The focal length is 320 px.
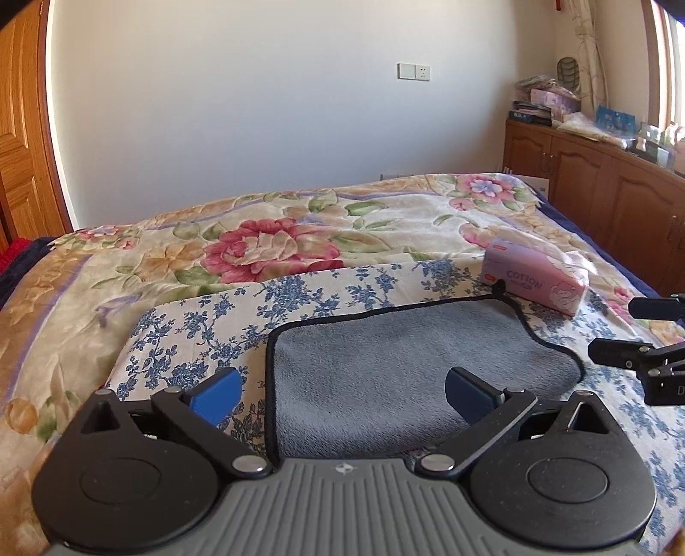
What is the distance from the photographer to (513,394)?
3.67 inches

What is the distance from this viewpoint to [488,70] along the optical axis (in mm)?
1326

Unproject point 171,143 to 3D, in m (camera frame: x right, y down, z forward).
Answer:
(-0.874, -0.769, 1.288)

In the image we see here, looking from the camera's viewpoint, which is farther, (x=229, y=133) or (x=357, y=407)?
(x=229, y=133)

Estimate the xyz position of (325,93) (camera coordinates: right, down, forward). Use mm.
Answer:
(-99, -984, 1321)

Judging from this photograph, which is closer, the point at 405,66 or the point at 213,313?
the point at 213,313

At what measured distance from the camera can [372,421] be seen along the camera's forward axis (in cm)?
24.3

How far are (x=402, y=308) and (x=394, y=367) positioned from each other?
102 millimetres

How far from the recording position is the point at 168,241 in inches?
25.77

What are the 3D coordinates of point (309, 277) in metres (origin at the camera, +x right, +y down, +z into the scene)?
(-0.053, -0.028, 0.466)

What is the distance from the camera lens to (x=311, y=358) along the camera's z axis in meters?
0.320

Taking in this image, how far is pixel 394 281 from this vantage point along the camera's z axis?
17.98 inches

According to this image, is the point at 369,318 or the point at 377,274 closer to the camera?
the point at 369,318

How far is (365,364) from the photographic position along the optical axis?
31.1 cm

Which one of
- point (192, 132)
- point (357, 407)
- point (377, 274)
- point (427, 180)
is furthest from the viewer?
point (192, 132)

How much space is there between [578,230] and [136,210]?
6.392ft

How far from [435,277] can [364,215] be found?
32.4 centimetres

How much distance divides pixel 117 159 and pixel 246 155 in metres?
0.733

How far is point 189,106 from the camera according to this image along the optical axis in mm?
1211

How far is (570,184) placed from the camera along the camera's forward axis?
1163 millimetres

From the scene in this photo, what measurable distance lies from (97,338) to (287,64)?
1435 mm

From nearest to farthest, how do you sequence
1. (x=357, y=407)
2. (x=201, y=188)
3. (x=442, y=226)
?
(x=357, y=407), (x=442, y=226), (x=201, y=188)

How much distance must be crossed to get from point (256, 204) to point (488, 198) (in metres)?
0.639
